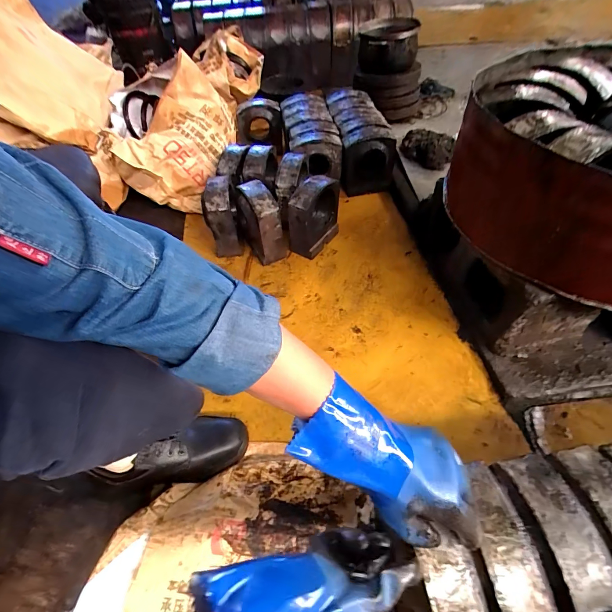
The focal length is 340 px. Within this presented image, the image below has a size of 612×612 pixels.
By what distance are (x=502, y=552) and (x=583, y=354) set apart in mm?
474

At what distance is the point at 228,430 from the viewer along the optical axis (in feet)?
1.96

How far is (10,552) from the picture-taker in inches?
20.95

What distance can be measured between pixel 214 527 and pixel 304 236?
659 millimetres

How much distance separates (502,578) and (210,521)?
39.1cm

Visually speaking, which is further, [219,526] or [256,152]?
[256,152]

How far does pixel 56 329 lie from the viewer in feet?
0.74

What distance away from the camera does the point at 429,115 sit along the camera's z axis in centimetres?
133.6

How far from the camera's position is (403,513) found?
325 millimetres

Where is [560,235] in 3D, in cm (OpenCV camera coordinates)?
(36.1, -10.0, 47.6)

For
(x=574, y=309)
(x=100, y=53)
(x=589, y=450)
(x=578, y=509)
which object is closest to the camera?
(x=578, y=509)

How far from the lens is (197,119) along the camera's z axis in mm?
1053

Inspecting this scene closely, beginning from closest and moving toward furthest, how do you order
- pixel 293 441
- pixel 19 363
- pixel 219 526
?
pixel 19 363
pixel 293 441
pixel 219 526

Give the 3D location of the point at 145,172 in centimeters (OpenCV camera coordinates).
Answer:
(-48.6, -40.4, 101.7)

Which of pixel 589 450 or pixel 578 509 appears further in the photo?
pixel 589 450

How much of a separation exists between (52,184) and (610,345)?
905 mm

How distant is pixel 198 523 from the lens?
509 millimetres

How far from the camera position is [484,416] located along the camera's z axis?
62.8 centimetres

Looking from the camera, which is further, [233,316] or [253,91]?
[253,91]

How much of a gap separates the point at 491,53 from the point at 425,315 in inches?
67.00

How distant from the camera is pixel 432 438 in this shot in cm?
36.4

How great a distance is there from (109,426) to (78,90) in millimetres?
1133

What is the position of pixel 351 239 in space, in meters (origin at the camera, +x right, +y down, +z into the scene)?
(0.133, -0.194, 0.980)
